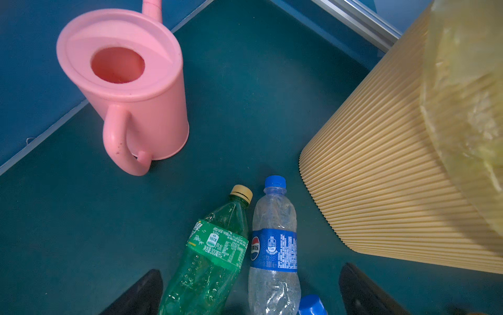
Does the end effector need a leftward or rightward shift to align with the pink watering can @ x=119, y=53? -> left
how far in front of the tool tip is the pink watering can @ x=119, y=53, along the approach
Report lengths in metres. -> 0.123
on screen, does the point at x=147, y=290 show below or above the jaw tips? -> below
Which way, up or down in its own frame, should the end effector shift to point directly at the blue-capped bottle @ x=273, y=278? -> down
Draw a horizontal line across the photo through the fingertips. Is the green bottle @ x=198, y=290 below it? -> yes
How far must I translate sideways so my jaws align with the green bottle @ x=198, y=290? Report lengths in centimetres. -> 4.7 left
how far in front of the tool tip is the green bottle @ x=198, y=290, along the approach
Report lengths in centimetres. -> 4.6
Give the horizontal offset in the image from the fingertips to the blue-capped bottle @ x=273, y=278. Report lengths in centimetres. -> 2.9 right
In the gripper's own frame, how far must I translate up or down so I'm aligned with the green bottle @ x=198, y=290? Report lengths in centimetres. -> 8.8 down
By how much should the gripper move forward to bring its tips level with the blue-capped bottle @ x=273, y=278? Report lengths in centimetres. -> 6.0
